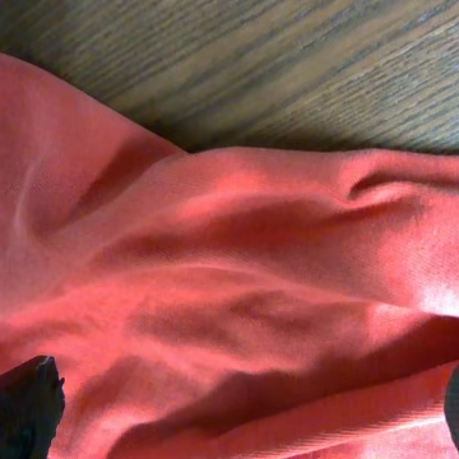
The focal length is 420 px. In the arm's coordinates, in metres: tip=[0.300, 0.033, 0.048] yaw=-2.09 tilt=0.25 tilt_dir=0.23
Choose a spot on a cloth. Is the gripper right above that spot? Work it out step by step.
Cloth: pixel (259, 291)
Where the gripper would land: (280, 288)
Gap right in the picture ≈ -0.008 m
Gap up in the picture ≈ -0.002 m
Picture right, in the arm's axes = (cos(yaw), sin(yaw)) = (cos(-2.09), sin(-2.09)) = (-0.496, -0.868)
Picture up, in the arm's axes = (-sin(yaw), cos(yaw)) = (0.868, -0.496)
Move = gap right × picture right + gap up × picture up = -0.008 × (-0.496, -0.868) + (-0.002) × (0.868, -0.496) = (0.002, 0.008) m
Target = tip + move = (0.300, 0.033) + (0.002, 0.008) = (0.302, 0.041) m
Distance to move = √(0.002² + 0.008²) = 0.008 m
Lined up (within 0.02 m)? 0.008 < 0.02, so yes
